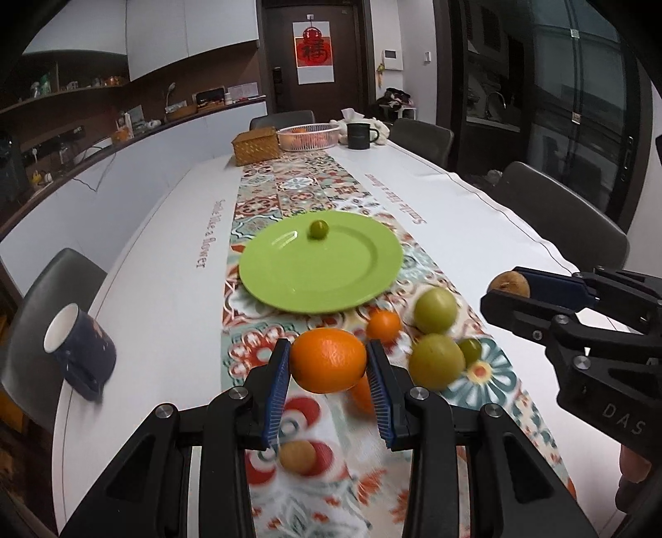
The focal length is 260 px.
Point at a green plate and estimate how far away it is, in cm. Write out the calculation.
Position in the image: (293, 271)
Edge pixels: (239, 269), (402, 255)
Apparent size = sqrt((402 - 239)^2 + (269 - 255)^2) = 164 px
True size ≈ 21.2 cm
Depth = focal length * true size / apparent size = 260 * 21.2 / 164 = 33.6 cm
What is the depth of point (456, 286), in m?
0.297
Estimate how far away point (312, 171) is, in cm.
65.8
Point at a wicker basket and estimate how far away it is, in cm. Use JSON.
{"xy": [258, 144], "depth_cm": 75.7}
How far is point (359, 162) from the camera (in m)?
0.698
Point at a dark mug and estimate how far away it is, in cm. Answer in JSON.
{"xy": [357, 131], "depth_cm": 78.5}
